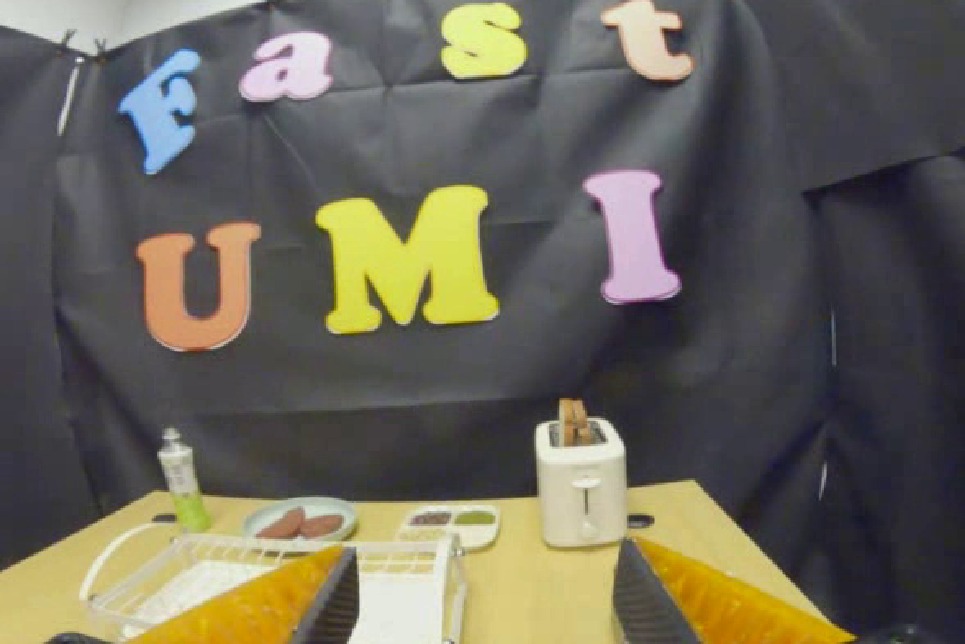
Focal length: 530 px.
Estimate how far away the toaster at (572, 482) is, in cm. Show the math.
True span: about 11.6 cm
Opposite edges: (539, 485), (627, 479)
Apparent span = sqrt((627 - 539)^2 + (485 - 479)^2) = 88 px
Depth = focal length * true span / apparent span = 530 * 11.6 / 88 = 69.9 cm
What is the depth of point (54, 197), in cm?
89.2
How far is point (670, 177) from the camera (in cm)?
93.9
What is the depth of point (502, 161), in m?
0.957
